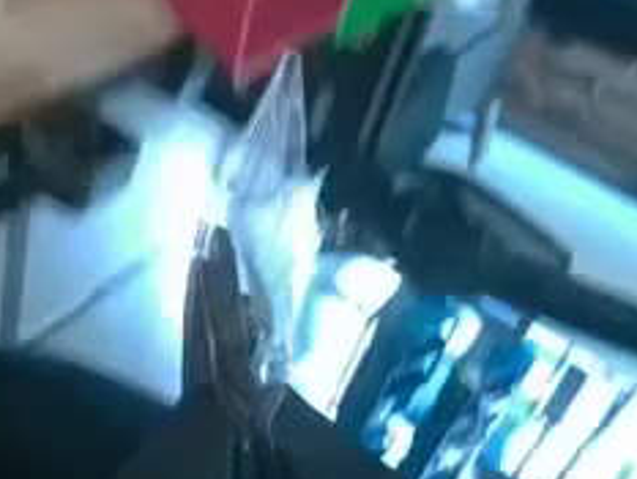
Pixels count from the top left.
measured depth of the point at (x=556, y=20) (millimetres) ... 706
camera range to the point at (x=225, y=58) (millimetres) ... 450
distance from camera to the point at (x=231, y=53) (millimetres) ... 445
